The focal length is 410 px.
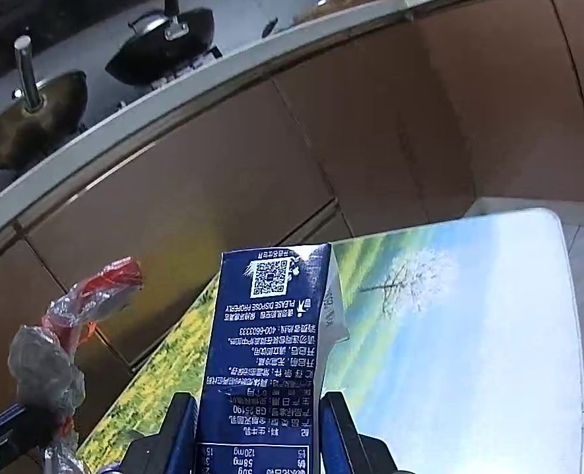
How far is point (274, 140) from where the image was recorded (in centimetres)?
83.2

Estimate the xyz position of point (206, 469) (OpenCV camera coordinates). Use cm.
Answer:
(-2.2, 6.1, 9.4)

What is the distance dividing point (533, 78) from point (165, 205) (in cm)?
100.7

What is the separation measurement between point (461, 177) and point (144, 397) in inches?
45.31

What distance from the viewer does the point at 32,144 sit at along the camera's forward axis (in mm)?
773

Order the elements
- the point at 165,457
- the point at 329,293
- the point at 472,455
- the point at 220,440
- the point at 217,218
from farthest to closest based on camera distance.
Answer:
the point at 217,218, the point at 472,455, the point at 329,293, the point at 220,440, the point at 165,457

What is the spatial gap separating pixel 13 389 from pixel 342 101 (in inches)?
36.18

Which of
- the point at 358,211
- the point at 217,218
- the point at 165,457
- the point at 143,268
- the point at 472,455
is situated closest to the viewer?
the point at 165,457

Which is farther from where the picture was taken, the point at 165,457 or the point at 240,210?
the point at 240,210

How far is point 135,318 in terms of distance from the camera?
67.8 cm

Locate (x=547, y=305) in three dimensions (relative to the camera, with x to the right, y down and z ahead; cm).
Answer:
(24.8, 5.5, 33.4)

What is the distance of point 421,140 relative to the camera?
44.06 inches

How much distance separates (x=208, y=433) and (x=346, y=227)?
0.877m

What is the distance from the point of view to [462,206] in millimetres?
1271

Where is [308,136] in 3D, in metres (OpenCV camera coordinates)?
(0.038, -0.221, 0.881)

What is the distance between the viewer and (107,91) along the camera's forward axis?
3.741 feet

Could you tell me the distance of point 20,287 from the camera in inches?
21.89

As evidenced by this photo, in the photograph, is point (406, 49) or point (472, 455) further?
point (406, 49)

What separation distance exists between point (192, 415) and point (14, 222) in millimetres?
614

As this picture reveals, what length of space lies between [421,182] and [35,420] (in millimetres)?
1122

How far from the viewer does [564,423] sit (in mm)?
229

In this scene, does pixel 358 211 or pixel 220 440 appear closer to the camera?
pixel 220 440

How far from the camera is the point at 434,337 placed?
0.376 meters
